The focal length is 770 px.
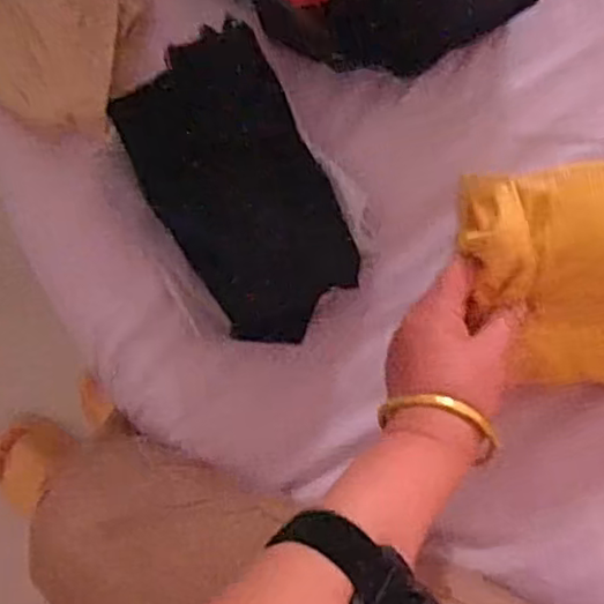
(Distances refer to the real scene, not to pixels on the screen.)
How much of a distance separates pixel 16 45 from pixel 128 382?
0.791 ft

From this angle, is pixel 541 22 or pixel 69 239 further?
pixel 69 239

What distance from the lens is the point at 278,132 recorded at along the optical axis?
49.7 cm

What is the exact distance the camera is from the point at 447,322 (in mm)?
404

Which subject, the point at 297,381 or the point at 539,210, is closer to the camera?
the point at 539,210

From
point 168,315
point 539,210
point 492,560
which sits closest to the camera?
point 539,210

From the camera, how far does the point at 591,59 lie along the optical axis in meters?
0.484

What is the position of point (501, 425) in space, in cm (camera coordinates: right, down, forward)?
(12.6, 7.8, 48.5)

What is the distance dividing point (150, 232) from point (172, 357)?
0.085 m

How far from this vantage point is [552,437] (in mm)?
485

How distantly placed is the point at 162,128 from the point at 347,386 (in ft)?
0.670

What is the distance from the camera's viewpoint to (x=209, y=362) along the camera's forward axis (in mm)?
523

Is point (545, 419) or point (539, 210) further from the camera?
point (545, 419)

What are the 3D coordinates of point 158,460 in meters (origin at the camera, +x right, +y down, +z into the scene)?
(-0.096, 0.107, 0.530)

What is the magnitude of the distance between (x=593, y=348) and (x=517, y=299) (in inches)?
2.28

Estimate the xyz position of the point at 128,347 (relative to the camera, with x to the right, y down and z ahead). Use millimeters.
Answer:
(-120, 31, 545)

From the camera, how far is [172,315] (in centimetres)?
52.9

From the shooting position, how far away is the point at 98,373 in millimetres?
569

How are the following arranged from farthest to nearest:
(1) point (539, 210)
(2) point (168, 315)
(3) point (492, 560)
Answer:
1. (2) point (168, 315)
2. (3) point (492, 560)
3. (1) point (539, 210)

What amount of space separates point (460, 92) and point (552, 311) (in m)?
0.163

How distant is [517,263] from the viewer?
0.417 meters

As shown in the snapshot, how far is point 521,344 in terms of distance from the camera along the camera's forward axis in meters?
0.432

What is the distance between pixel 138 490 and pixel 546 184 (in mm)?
320
